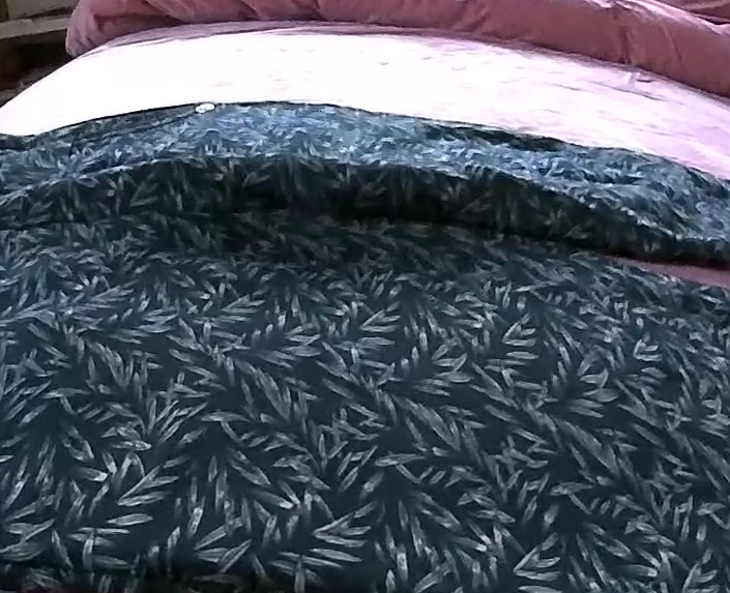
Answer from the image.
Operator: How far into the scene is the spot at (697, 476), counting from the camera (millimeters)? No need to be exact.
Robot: Its depth is about 220 mm.
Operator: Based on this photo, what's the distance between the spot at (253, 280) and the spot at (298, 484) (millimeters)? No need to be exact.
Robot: About 120 mm apart.
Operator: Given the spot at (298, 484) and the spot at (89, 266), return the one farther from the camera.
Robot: I'd go with the spot at (89, 266).
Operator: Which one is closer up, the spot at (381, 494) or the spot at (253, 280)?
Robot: The spot at (381, 494), I think.
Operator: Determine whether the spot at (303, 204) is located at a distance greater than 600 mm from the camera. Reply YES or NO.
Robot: NO
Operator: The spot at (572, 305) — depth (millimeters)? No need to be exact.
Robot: The spot at (572, 305) sits about 291 mm away.
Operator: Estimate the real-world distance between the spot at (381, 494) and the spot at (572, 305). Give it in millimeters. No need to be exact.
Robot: Somewhere around 144 mm.
